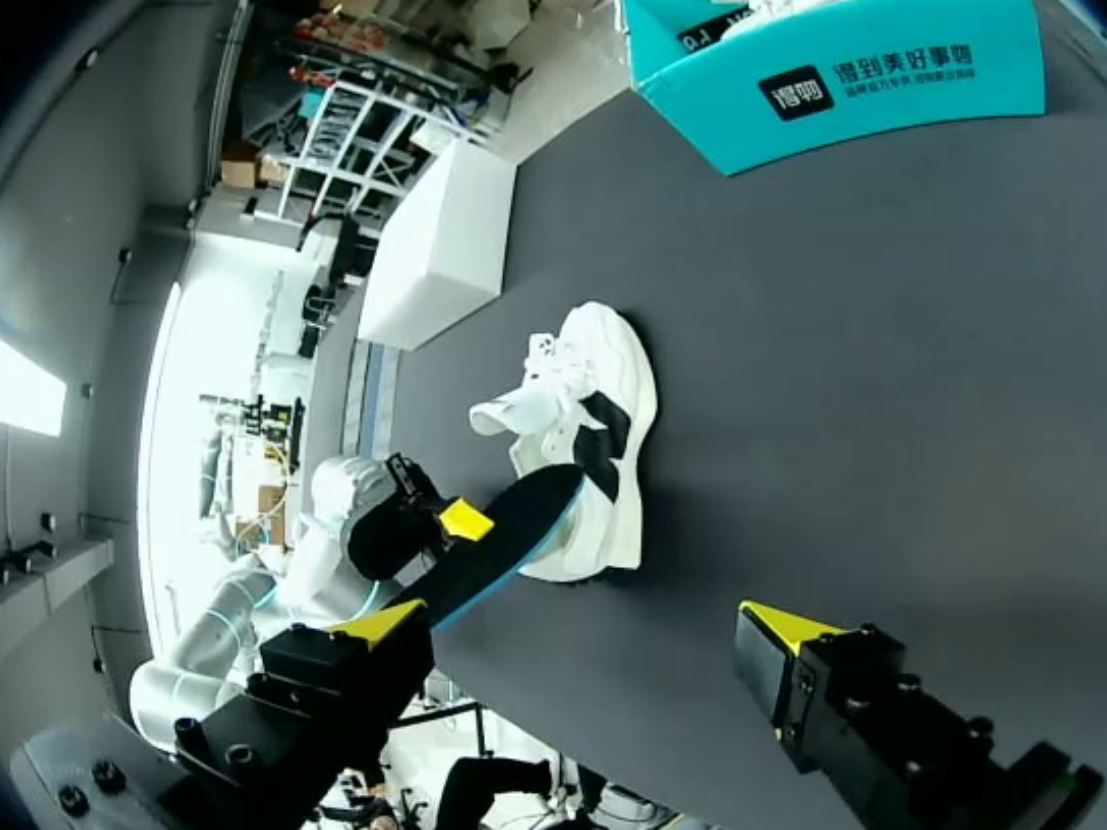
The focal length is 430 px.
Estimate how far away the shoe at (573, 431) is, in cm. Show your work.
Actual size ≈ 24.8 cm
Opposite edges: (541, 336), (619, 567)
Apparent size = √((619 - 541)² + (567 - 336)²) = 244 px
Depth = focal length × actual size / apparent size = 430 × 24.8 / 244 = 43.7 cm
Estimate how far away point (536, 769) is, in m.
1.423
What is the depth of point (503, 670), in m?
0.576
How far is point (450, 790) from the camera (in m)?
1.136
